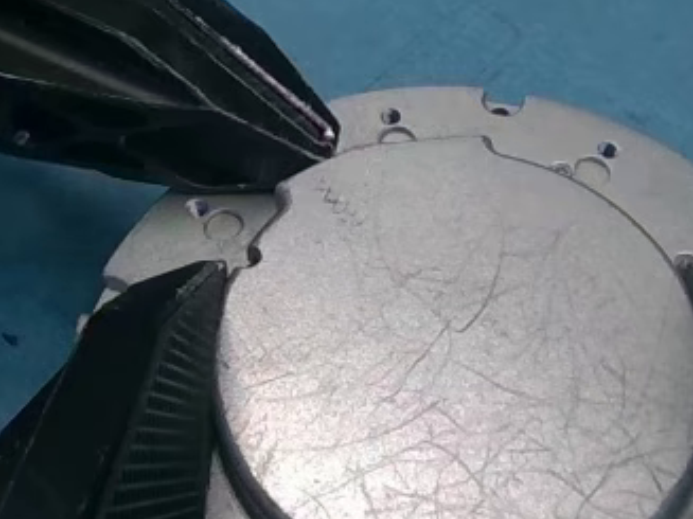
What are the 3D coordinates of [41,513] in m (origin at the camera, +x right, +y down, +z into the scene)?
(-0.022, 0.019, 0.063)

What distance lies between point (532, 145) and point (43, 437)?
0.259 ft

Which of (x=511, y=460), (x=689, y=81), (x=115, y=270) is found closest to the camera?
(x=511, y=460)

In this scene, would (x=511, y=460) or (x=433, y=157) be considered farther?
(x=433, y=157)

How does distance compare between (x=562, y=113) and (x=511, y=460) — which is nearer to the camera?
(x=511, y=460)

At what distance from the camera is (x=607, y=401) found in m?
0.092

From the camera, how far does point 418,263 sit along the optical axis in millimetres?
102

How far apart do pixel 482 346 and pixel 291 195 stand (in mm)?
31

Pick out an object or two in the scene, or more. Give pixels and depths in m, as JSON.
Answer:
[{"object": "lid", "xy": [450, 361], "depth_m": 0.095}]

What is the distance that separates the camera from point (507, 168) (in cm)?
10.9

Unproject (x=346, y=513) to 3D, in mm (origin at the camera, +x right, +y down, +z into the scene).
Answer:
(0, 25, 85)

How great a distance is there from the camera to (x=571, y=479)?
0.285ft

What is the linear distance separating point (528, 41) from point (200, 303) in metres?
0.120

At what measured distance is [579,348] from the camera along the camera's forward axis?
9.5cm

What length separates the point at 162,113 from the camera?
103mm

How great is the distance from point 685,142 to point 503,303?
0.304ft

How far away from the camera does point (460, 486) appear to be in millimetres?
87

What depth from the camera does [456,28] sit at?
18.6cm
